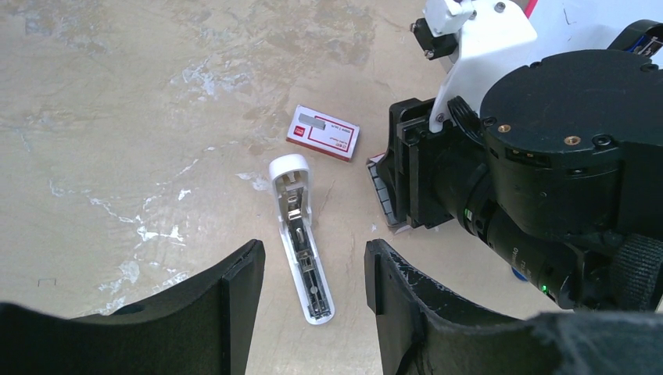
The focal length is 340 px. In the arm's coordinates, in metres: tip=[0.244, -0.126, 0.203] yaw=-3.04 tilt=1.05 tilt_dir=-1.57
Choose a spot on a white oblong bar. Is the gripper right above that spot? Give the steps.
White oblong bar: at (301, 238)
Going straight down, the gripper lands at: (292, 255)
Error right in the picture ≈ 0.006 m
Error up in the picture ≈ 0.014 m
Picture right, in the arm's axes = (cos(yaw), sin(yaw)) = (cos(-3.04), sin(-3.04)) = (-0.995, -0.101)
Picture up, in the arm's axes = (-sin(yaw), cos(yaw)) = (0.101, -0.995)
Move = error right × picture right + error up × picture up = 0.006 × (-0.995, -0.101) + 0.014 × (0.101, -0.995) = (-0.005, -0.015) m
Goal = tip + move = (0.244, -0.126) + (-0.005, -0.015) = (0.239, -0.141) m
Length of the move = √((-0.005)² + (-0.015)²) = 0.016 m
Lined up (within 0.02 m)? 0.016 < 0.02, so yes
